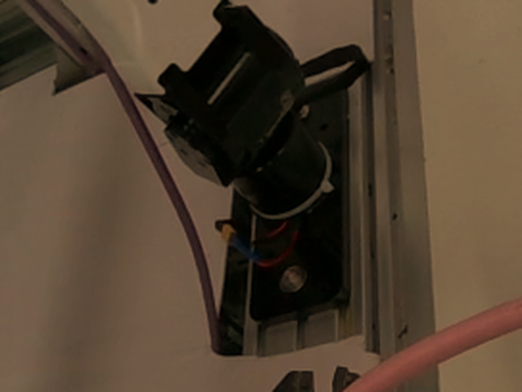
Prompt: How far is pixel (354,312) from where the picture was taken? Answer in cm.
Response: 45.8

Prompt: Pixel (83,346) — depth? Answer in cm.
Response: 58.6

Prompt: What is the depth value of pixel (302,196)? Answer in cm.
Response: 50.2

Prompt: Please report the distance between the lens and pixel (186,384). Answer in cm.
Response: 50.0

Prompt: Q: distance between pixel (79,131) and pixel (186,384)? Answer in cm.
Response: 35.3

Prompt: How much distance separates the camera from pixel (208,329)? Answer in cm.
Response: 52.2

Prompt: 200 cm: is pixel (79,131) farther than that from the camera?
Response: No

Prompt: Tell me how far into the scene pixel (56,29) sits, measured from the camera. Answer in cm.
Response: 78.7

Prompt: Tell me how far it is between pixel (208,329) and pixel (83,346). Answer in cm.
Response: 12.1

